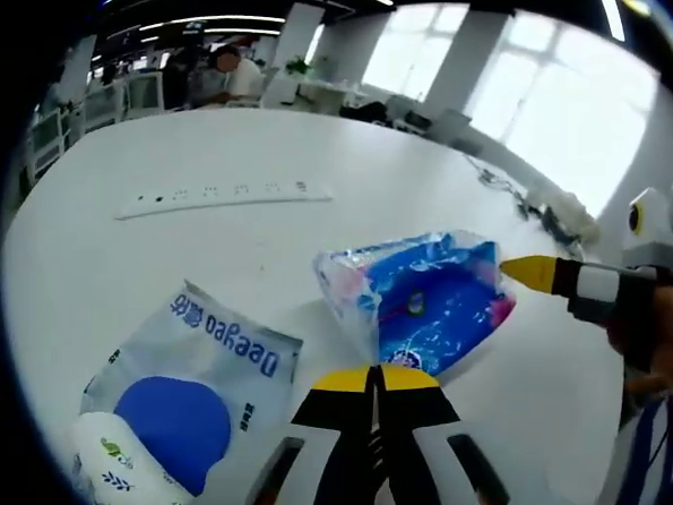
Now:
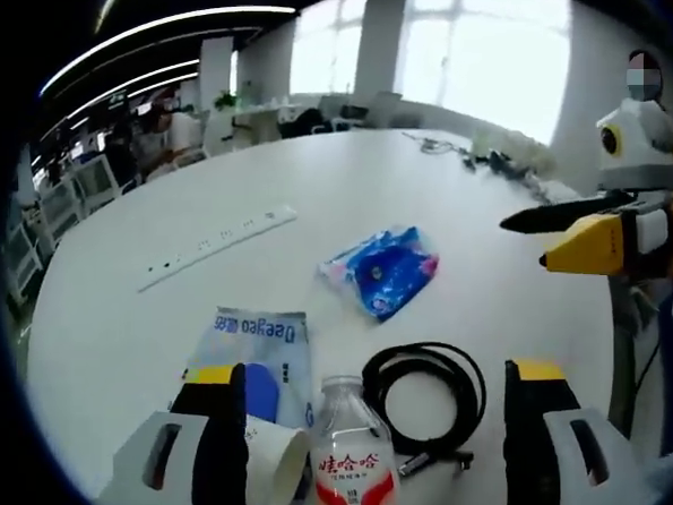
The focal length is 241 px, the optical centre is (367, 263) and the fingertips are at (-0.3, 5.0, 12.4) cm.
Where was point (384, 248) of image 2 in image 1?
[439, 264]
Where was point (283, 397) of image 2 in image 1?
[231, 450]
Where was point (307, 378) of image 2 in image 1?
[274, 436]
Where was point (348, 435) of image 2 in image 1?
out of view
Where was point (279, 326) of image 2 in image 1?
[258, 347]
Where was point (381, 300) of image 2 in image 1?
[411, 356]
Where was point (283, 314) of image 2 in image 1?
[272, 332]
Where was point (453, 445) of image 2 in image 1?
out of view
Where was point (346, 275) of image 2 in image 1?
[362, 297]
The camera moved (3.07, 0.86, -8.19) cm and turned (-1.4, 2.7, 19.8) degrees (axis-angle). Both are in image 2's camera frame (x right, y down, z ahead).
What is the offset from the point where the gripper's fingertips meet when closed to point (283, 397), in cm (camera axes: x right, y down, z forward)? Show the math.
In image 1: (231, 450)
Lens distortion: too large to triangulate
Depth ≈ 16.9 cm
Right of the camera ≈ -7.1 cm
Down from the camera ≈ 11.2 cm
From the fingertips = (right, down, depth) - fingertips = (-7.1, 11.2, 16.9) - (-0.3, 5.0, 12.4) = (-6.8, 6.2, 4.5) cm
Between the fingers? no
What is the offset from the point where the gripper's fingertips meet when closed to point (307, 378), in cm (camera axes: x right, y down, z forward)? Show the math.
In image 1: (274, 436)
Lens distortion: too large to triangulate
Depth ≈ 18.6 cm
Right of the camera ≈ -5.3 cm
Down from the camera ≈ 10.0 cm
From the fingertips = (right, down, depth) - fingertips = (-5.3, 10.0, 18.6) - (-0.3, 5.0, 12.4) = (-5.0, 5.0, 6.2) cm
Between the fingers? no
